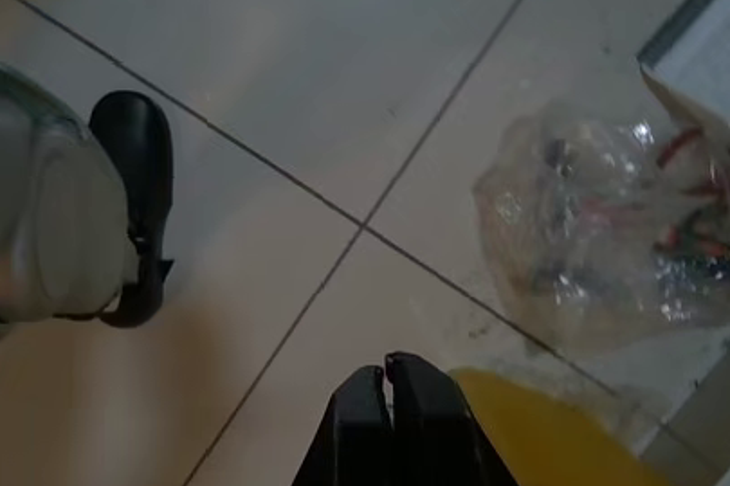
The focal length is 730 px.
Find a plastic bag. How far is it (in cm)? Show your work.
Position in the image: (620, 236)
Edges: (615, 123), (661, 332)
Size in pixels = √((661 − 615)² + (332 − 123)²) = 214 px
Physical size ≈ 17.8 cm
Depth = focal length × physical size ÷ size in pixels = 730 × 17.8 ÷ 214 = 60.7 cm
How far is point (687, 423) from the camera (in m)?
0.69
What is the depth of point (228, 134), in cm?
62.3
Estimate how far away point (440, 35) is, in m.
0.61
